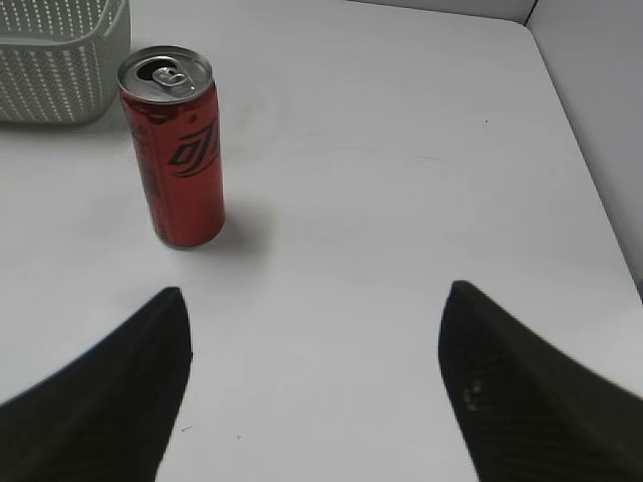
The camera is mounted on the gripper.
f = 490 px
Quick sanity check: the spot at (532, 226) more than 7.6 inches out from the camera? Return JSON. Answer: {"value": true}
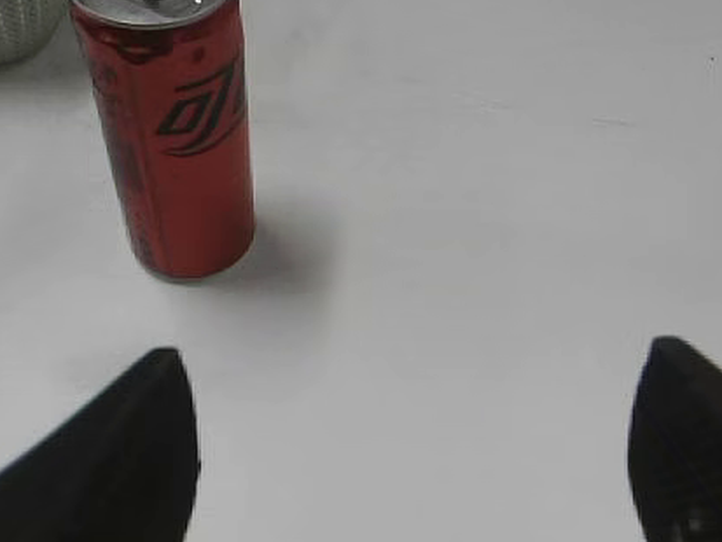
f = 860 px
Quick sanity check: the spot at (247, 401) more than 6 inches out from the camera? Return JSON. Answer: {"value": true}
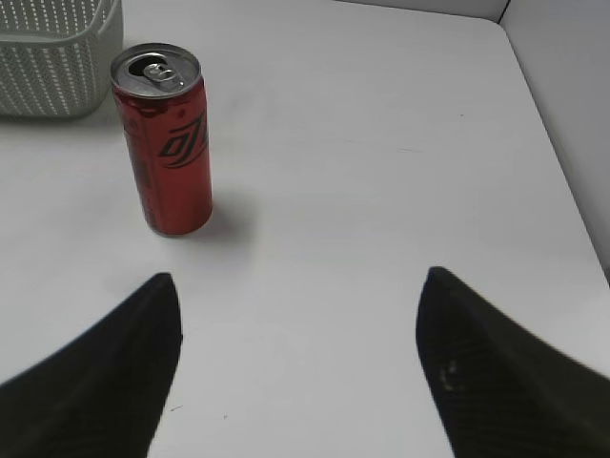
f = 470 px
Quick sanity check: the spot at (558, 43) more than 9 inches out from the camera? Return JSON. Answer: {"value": true}
